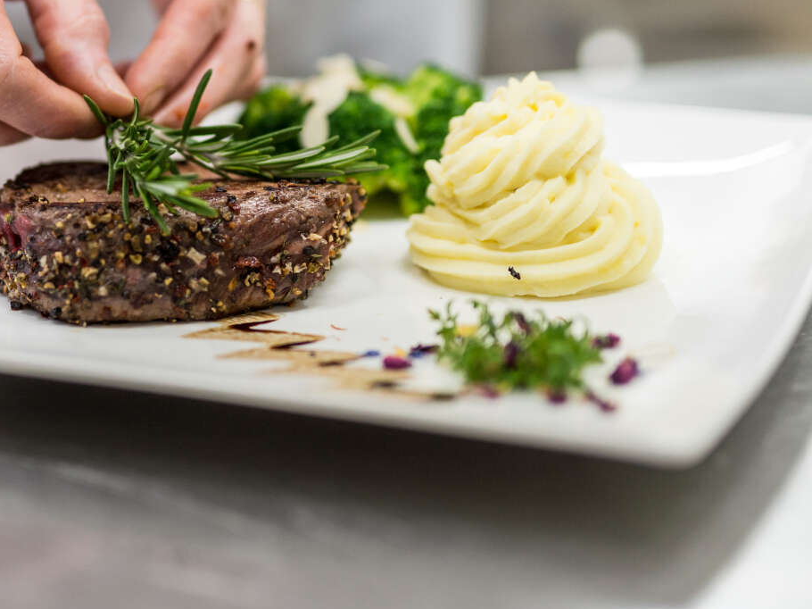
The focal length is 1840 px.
Looking at this photo, what's the depth of the green herb garnish at <213, 153>, in inches? Roughly is fine. 22
how wide the piped mashed potato is, in inches? Roughly is fine. 3
More than 3 inches wide: is that true of the green herb garnish at <213, 153>? Write 1 for yes and 0 for no. 0
